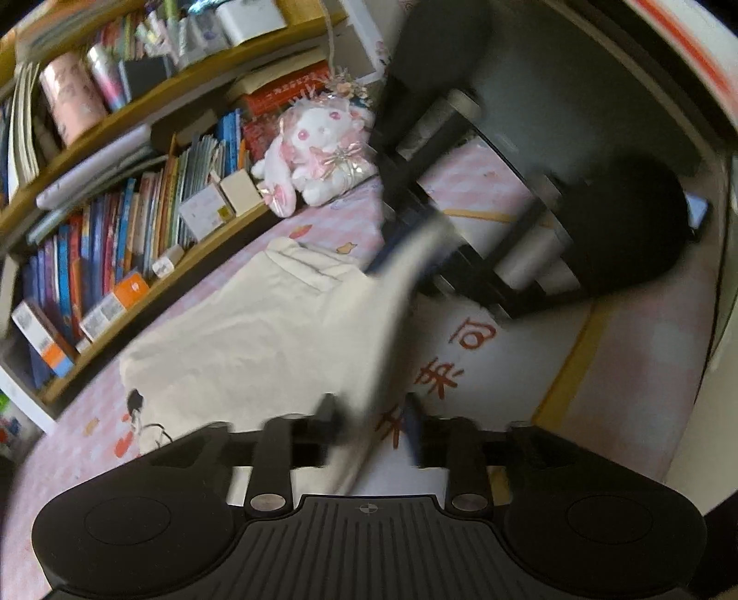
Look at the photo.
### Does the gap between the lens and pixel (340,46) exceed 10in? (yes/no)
yes

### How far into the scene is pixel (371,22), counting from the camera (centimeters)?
approximately 51.1cm

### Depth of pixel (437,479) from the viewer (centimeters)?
approximately 14.5cm

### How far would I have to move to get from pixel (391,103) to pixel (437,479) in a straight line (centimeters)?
approximately 16.3cm

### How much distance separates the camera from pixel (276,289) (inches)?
approximately 12.1in

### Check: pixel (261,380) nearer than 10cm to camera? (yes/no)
no

